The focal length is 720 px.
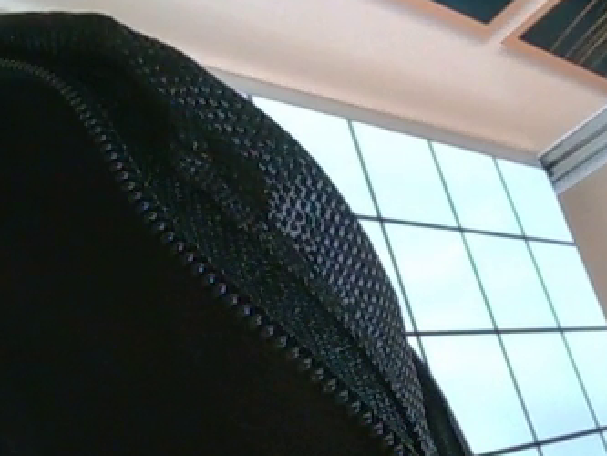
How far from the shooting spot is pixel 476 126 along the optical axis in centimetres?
74.3

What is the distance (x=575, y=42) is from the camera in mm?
669

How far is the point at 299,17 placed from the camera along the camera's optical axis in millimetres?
550

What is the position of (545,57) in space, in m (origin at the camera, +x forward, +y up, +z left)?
(0.678, 0.163, -0.231)

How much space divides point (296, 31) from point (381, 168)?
0.13m

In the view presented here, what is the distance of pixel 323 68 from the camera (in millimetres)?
607

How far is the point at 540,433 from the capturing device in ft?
1.86

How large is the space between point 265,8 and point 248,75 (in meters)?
0.06

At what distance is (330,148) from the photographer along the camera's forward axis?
59.3 cm

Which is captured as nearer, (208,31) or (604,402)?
(208,31)

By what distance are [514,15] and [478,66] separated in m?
0.06

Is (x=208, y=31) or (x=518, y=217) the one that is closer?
(x=208, y=31)

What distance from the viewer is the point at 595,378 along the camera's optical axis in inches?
25.87

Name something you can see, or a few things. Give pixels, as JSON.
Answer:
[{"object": "bag", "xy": [152, 382]}]

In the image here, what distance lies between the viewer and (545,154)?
850 millimetres

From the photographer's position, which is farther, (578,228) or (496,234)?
(578,228)

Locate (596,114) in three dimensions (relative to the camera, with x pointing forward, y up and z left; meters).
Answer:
(0.800, 0.131, -0.334)

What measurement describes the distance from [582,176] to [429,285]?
1.183 feet
